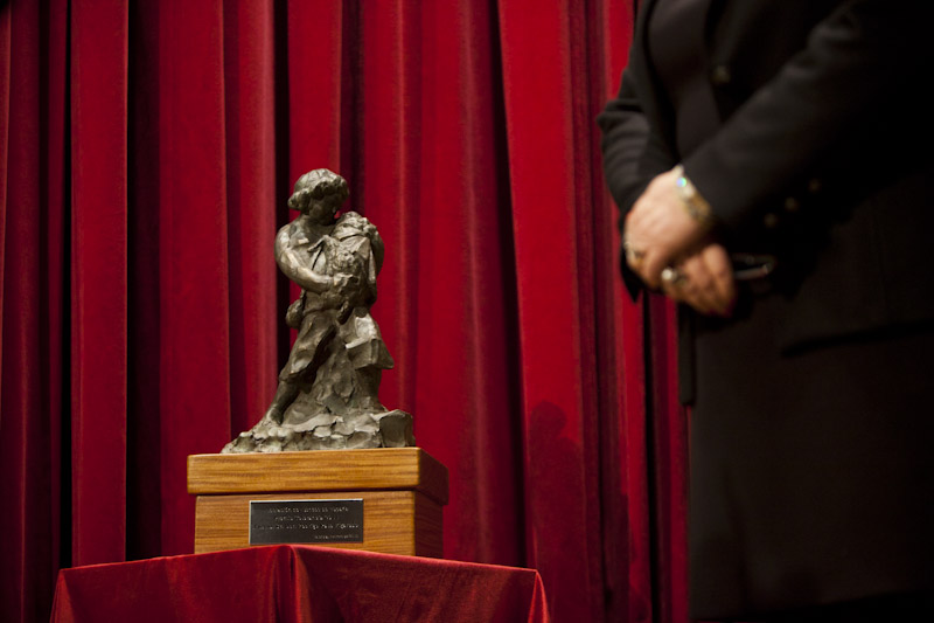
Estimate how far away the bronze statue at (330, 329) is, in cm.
303.4
